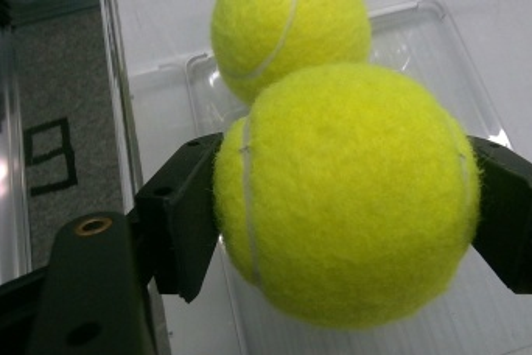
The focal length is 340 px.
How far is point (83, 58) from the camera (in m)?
0.991
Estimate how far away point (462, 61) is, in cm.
18.2
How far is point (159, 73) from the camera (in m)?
0.181
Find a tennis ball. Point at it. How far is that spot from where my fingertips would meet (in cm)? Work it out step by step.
Where the fingertips would meet: at (332, 172), depth ≈ 10.8 cm
Tennis ball: at (277, 36), depth ≈ 10.7 cm
Forward = object depth - fingertip depth = 10.7 - 10.8 = -0.1 cm
Right of the fingertips ≈ -1.7 cm
Down from the fingertips ≈ -4.3 cm
Straight-line distance = sqrt(forward^2 + right^2 + down^2) = sqrt((-0.1)^2 + (-1.7)^2 + (-4.3)^2) = 4.6 cm
